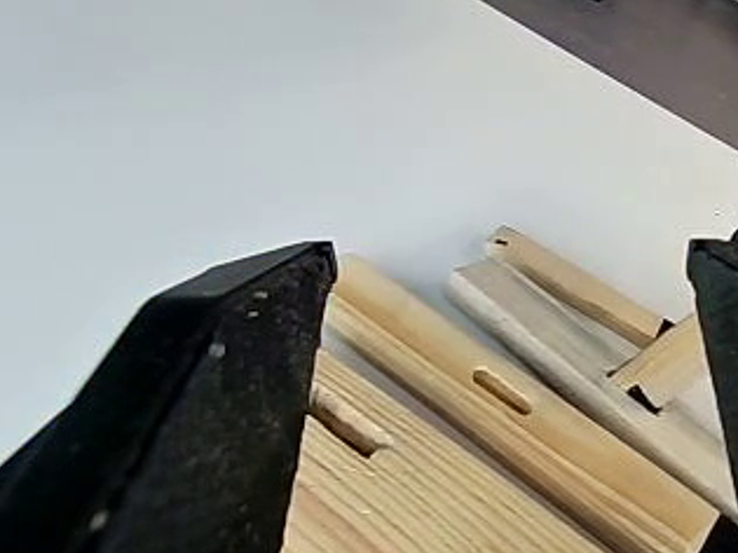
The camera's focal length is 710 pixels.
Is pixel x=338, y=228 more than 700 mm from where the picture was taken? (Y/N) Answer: N
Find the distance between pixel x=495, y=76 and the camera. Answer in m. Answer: 0.598 m
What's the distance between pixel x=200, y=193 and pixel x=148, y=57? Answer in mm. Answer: 146 mm
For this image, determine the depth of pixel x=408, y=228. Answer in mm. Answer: 414 mm
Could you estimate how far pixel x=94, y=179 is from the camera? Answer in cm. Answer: 38.3 cm
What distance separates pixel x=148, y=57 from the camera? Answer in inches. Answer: 19.1 in
